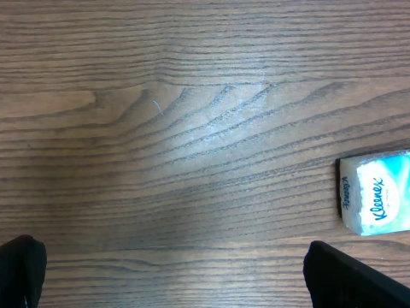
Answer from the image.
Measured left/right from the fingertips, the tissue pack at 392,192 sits 14.9cm to the right.
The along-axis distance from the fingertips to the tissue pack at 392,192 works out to 8.4cm.
